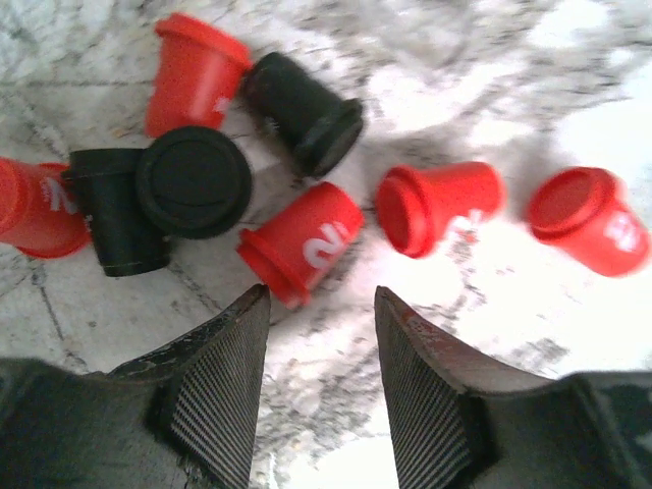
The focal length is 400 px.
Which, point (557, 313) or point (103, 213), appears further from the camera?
point (557, 313)

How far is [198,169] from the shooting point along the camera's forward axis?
0.405ft

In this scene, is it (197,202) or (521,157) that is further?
(521,157)

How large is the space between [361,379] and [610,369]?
0.388ft

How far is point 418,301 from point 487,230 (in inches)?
1.74

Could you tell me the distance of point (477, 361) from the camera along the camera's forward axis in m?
0.080

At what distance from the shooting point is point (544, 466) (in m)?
0.040

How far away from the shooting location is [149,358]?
0.272ft

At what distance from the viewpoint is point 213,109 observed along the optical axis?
0.468 feet

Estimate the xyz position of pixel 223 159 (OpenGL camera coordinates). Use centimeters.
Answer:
(-3.2, 2.7, -12.5)

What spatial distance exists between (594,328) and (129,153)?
20.7 cm

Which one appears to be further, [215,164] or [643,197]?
[643,197]

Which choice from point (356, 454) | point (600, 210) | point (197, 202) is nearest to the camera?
point (197, 202)

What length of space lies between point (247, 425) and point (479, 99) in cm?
16.1

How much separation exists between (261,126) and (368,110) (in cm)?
4.6

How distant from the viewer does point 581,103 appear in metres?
0.182

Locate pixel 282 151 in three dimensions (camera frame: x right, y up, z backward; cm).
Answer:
(-1.8, 4.0, -16.7)

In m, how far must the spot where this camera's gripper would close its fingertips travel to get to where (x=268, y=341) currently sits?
0.033

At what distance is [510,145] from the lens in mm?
178

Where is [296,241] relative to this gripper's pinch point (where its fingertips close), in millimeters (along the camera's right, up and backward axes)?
(-3, 19, 15)

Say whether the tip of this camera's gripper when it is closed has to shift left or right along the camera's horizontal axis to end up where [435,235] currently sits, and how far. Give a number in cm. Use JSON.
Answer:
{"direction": "right", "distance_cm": 4.5}

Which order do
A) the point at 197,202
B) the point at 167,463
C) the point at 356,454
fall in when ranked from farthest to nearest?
the point at 356,454 → the point at 197,202 → the point at 167,463

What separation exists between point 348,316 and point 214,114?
0.096 m

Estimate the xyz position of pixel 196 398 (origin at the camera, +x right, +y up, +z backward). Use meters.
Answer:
(-0.023, -0.027, -0.069)

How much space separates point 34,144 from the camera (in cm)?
15.7

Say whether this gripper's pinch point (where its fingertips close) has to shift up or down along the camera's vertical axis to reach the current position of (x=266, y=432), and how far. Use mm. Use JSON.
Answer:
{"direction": "down", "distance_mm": 60}

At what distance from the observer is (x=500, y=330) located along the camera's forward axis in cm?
17.8
